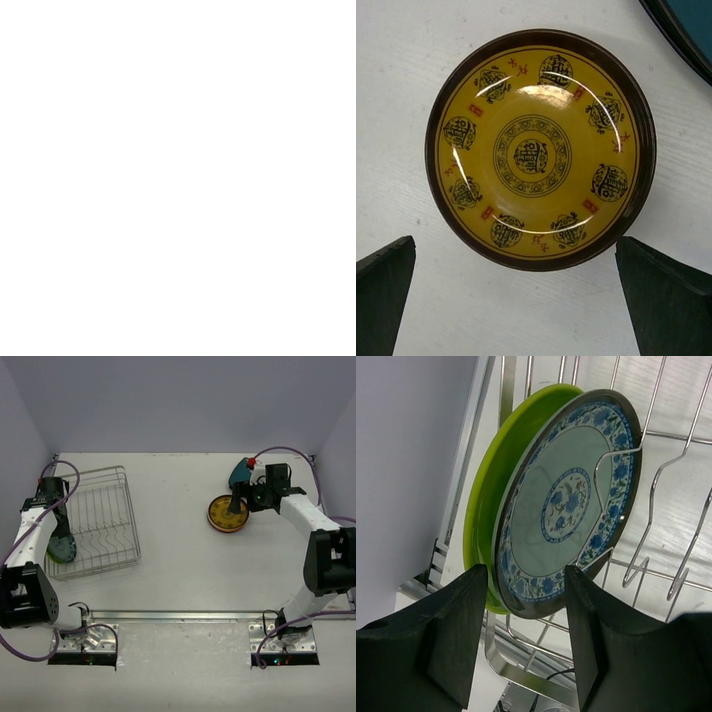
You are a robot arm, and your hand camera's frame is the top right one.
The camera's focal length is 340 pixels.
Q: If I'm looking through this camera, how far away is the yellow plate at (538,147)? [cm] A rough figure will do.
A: 22 cm
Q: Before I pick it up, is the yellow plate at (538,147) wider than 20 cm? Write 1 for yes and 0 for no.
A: 0
